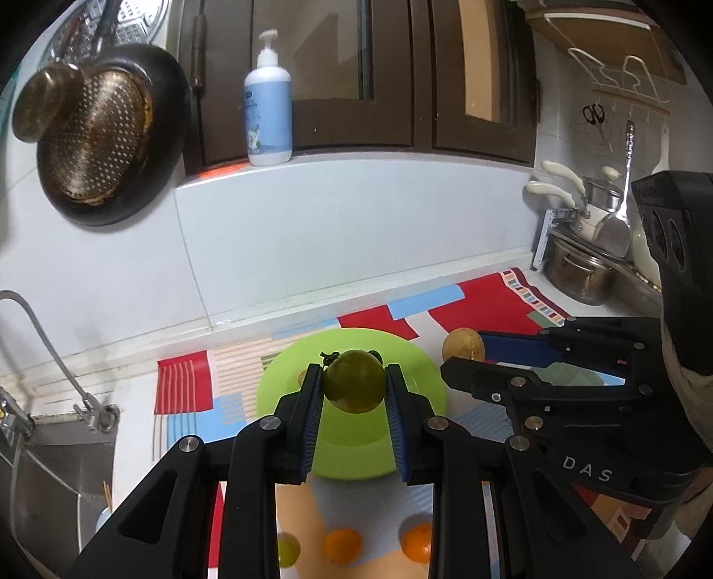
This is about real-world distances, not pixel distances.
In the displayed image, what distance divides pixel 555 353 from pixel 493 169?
435 millimetres

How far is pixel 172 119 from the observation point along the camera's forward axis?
19.3 cm

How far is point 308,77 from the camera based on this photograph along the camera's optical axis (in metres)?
0.307

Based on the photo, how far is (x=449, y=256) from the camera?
0.487 meters

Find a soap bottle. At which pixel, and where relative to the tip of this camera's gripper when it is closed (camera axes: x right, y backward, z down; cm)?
[268, 103], offset (-10.1, -11.8, -27.0)

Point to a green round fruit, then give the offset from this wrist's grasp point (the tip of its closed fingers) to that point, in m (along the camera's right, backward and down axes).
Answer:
(354, 381), offset (0.001, 0.026, -0.004)

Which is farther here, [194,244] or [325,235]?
[325,235]

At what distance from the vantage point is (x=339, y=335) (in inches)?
15.23

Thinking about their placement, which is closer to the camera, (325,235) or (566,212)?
(325,235)

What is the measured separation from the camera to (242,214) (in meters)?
0.309

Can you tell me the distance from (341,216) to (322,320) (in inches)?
6.26

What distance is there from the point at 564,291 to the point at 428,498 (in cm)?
55.8

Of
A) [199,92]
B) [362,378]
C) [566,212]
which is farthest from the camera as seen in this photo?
[566,212]

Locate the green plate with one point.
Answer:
(285,388)

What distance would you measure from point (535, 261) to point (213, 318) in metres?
0.709

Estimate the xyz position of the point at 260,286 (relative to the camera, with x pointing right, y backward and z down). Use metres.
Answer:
(-0.131, -0.370, -0.022)

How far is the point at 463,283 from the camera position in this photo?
50.6 centimetres

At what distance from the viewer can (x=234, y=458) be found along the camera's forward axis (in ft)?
0.197

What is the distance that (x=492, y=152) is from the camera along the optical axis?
1.562 ft

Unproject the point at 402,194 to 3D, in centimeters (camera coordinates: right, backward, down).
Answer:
(7.3, -38.2, -16.0)
